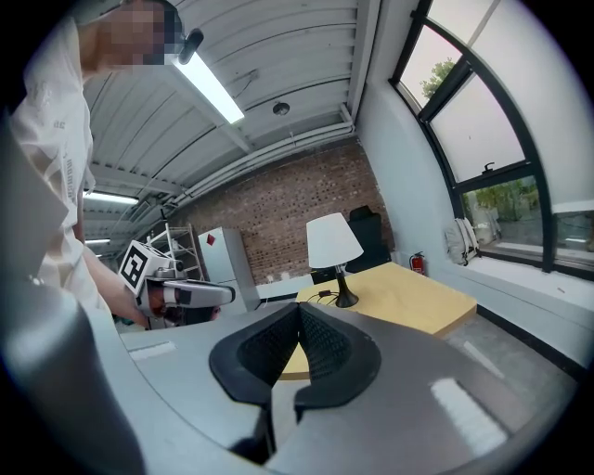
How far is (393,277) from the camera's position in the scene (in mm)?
582

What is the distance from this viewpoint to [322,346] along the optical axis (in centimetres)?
7.3

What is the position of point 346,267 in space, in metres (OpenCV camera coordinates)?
(0.583, 0.433, 1.678)

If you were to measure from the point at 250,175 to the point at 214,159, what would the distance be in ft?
2.504

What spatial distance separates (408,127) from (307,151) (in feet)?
5.521

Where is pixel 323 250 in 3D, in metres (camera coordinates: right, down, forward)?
(0.079, 0.060, 0.464)

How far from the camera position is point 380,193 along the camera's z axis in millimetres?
2153

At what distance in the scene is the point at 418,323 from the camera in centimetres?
27.0

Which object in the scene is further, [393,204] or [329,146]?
[329,146]

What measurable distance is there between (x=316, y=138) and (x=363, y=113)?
0.852m

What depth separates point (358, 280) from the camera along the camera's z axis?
2.321ft

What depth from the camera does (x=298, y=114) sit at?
184.3 cm

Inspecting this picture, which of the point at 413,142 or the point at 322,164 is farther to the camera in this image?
the point at 322,164

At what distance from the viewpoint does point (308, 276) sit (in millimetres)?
2380

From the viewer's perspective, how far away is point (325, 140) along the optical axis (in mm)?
2175

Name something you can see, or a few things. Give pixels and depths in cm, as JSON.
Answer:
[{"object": "lamp", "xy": [333, 244], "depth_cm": 45.7}]

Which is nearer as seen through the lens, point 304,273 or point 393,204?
point 393,204

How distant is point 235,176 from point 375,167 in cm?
258.6
